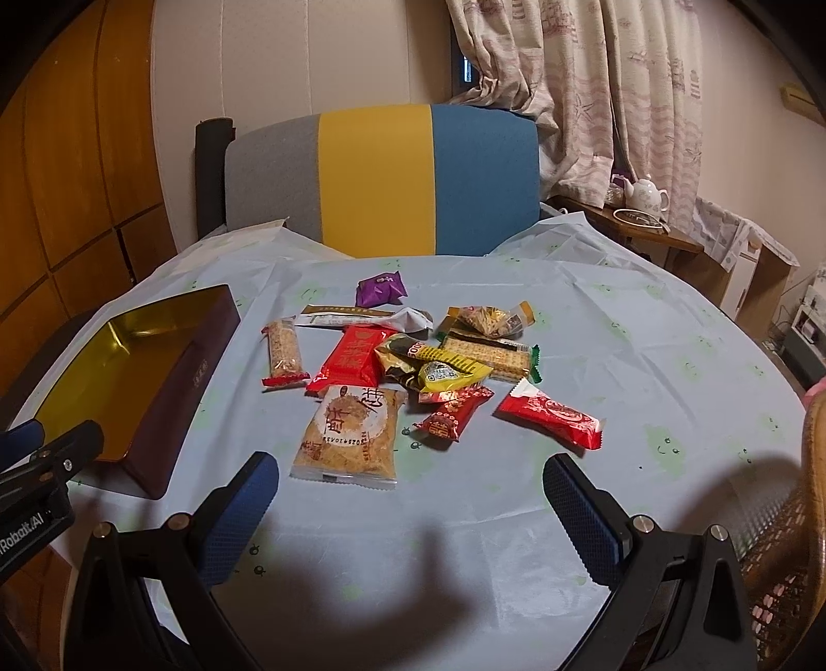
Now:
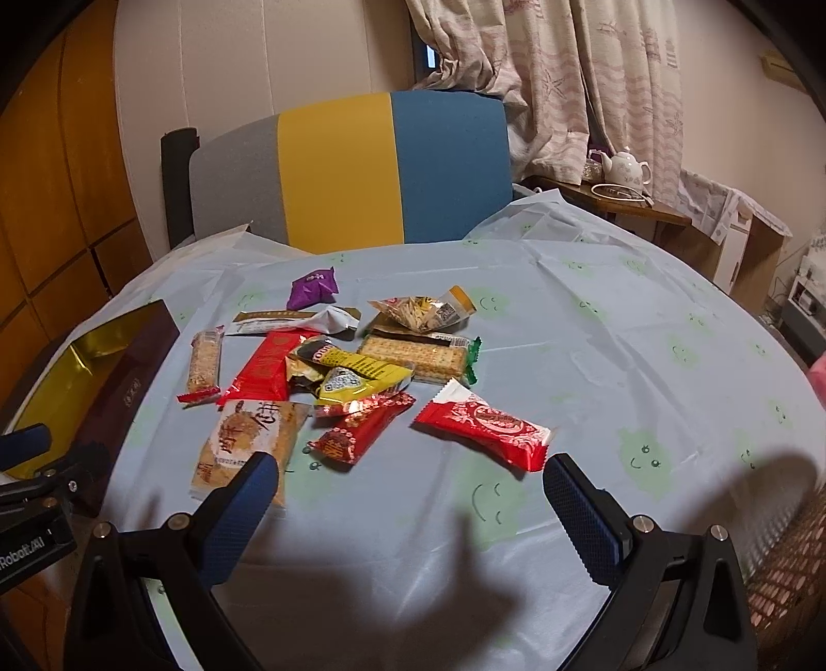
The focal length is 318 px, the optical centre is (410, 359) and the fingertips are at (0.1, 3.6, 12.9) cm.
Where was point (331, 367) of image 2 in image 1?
[427, 361]
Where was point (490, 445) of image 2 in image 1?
[558, 430]
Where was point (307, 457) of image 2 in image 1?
[407, 438]
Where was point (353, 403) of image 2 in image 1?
[451, 392]
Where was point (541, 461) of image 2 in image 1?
[597, 442]
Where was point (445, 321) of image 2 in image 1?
[512, 330]
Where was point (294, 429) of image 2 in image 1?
[396, 413]
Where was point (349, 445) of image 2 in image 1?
[453, 426]
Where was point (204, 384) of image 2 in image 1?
[291, 370]
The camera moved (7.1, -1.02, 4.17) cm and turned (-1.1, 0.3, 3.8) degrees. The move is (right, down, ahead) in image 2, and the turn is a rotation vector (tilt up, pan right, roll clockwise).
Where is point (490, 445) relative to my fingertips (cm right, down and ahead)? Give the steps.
Match in image 1: (558, 430)
Lens distortion: too large to triangulate
Depth by eye ≈ 19.5 cm
Right of the camera ≈ 5.2 cm
Down from the camera ≈ 5.5 cm
Offset = (right, down, depth) − fingertips = (5.2, 5.5, 19.5) − (0.1, 3.6, 12.9) = (5.1, 1.9, 6.6) cm
Between the fingers? no
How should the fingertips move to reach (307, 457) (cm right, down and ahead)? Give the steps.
Match in image 1: (407, 438)
Lens distortion: too large to triangulate
Depth by eye ≈ 20.4 cm
Right of the camera ≈ -7.1 cm
Down from the camera ≈ 6.7 cm
Offset = (right, down, depth) − fingertips = (-7.1, 6.7, 20.4) − (0.1, 3.6, 12.9) = (-7.2, 3.1, 7.5) cm
Between the fingers? no
